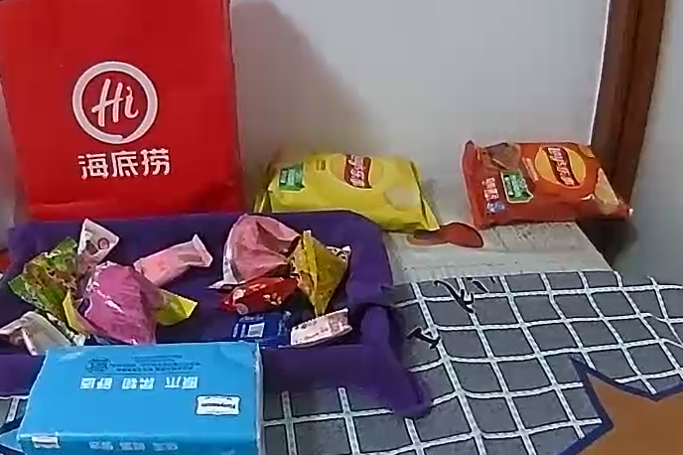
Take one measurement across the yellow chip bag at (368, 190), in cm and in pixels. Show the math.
Real size ≈ 17.5 cm
Opposite edges: (268, 173), (430, 201)
Apparent size = √((430 − 268)² + (201 − 173)²) = 164 px
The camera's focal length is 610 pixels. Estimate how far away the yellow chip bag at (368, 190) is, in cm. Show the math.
Depth = focal length × real size ÷ apparent size = 610 × 17.5 ÷ 164 = 65.1 cm
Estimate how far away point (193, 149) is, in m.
0.577
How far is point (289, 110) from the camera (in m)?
0.689
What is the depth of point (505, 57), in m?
0.672
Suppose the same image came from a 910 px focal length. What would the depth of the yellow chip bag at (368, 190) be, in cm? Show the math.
Depth = focal length × real size ÷ apparent size = 910 × 17.5 ÷ 164 = 97.1 cm
